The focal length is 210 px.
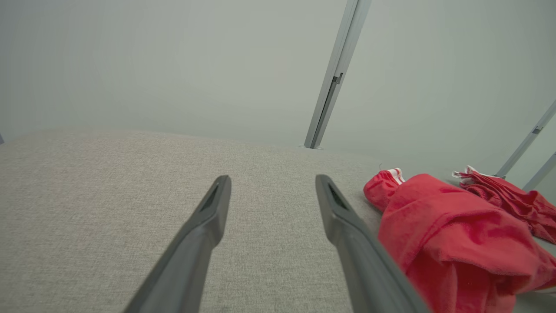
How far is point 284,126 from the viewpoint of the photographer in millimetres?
720

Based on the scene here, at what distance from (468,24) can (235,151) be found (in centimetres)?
83.2

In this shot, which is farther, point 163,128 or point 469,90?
point 469,90

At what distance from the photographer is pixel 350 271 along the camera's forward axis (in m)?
0.067

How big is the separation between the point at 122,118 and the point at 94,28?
23.1cm

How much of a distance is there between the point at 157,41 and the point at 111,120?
0.272m

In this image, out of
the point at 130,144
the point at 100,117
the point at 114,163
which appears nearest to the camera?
the point at 114,163

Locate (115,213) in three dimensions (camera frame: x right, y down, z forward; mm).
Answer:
(-162, 47, 210)

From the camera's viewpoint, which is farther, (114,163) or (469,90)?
(469,90)

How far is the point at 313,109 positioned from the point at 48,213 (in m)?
0.657

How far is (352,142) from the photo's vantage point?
2.656 ft

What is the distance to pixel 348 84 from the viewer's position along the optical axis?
68.6 cm

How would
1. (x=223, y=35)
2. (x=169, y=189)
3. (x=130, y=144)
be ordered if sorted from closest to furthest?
(x=169, y=189)
(x=130, y=144)
(x=223, y=35)

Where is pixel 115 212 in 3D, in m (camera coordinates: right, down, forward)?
(-0.163, 0.046, 0.210)

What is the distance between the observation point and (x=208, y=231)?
0.250ft

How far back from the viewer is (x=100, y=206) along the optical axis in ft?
0.701

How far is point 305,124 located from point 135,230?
615 millimetres

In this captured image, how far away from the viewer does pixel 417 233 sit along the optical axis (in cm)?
17.5

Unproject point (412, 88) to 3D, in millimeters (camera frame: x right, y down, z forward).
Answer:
(467, -270, 722)

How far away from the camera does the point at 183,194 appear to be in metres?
0.251

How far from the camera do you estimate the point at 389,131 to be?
803 millimetres

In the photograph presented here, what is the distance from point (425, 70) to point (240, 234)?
81.1cm

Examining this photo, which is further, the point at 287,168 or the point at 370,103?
the point at 370,103
